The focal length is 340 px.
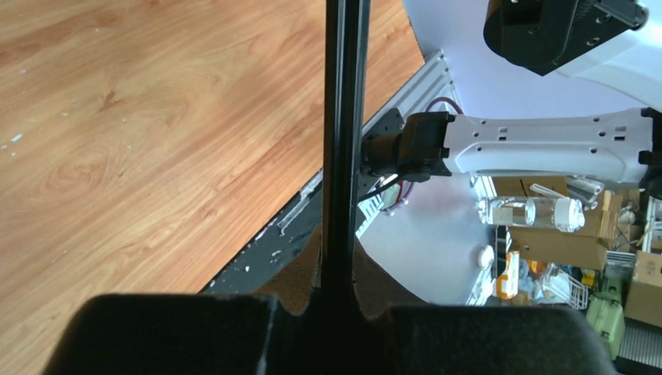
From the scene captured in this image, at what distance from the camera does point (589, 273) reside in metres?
3.393

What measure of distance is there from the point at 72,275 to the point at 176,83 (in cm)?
20.4

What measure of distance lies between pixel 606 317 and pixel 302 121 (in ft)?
12.733

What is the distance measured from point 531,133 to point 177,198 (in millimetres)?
395

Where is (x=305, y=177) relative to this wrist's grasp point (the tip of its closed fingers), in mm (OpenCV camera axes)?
(-42, -35, 317)

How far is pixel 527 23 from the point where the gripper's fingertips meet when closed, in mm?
153

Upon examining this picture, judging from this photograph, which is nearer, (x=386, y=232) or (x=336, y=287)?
(x=336, y=287)

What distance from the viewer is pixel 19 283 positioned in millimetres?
271

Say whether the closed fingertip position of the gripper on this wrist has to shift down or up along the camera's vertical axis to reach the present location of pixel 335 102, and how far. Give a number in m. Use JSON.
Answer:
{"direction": "up", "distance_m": 0.037}

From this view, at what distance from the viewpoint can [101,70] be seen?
305mm

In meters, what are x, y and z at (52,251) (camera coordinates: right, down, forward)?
(-0.243, 0.051, 0.284)

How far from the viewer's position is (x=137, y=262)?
328mm

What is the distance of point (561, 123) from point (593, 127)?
30 millimetres

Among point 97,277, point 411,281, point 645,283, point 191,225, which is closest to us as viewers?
point 97,277

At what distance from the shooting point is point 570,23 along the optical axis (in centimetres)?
17.0

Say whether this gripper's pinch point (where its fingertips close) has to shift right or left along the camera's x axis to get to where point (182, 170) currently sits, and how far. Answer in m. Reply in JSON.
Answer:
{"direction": "left", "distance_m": 0.162}

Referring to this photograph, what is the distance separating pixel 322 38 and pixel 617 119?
0.368 m

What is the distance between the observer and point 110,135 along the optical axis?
1.019 ft

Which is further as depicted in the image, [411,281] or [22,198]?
[411,281]

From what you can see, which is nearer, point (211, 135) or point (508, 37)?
point (508, 37)

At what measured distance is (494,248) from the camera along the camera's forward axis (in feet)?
2.896

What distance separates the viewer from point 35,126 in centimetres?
27.5

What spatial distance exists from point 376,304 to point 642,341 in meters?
4.437

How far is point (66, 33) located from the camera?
0.287m

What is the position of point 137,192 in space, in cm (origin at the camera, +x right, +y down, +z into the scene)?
(-19.5, 0.2, 32.7)

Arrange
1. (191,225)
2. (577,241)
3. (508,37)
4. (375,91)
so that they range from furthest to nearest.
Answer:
(577,241), (375,91), (191,225), (508,37)

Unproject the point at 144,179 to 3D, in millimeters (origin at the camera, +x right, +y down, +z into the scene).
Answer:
(-191, -11, 331)
